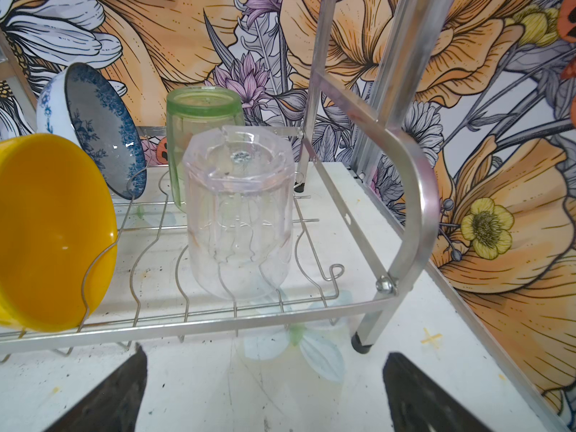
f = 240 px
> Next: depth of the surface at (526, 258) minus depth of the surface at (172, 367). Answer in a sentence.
The front-to-back separation from the surface at (172, 367) back to the surface at (526, 258) is 9.2 centimetres.
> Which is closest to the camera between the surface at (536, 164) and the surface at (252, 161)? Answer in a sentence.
Looking at the surface at (536, 164) and the surface at (252, 161), the camera sits closer to the surface at (252, 161).
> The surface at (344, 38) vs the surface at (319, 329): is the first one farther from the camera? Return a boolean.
True
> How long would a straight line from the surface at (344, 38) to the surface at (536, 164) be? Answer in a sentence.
The surface at (344, 38) and the surface at (536, 164) sit about 28.6 centimetres from each other.
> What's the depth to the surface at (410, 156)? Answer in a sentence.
In camera coordinates, the surface at (410, 156) has a depth of 14.9 centimetres.
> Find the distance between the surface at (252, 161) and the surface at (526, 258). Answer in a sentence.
Measured point to point, the surface at (252, 161) and the surface at (526, 258) are 29.7 centimetres apart.
